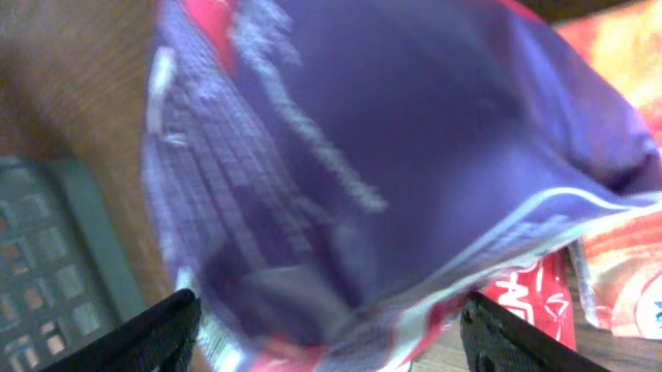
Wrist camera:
I'd like the distance from the camera to point <77, 157>.
=> around 337 mm
In this image, which is closer: point <154, 254> or point <150, 40>?
=> point <150, 40>
Camera distance of point <533, 283>?
=> around 109 mm
what depth is point <115, 136> at
=> around 270 mm
How far off is point <511, 298> from whoever took this picture?
=> around 110 mm
Distance of point <624, 233> from camera < 180 mm?
=> yes
Point <115, 136> to point <533, 283>, how far?
=> around 297 mm
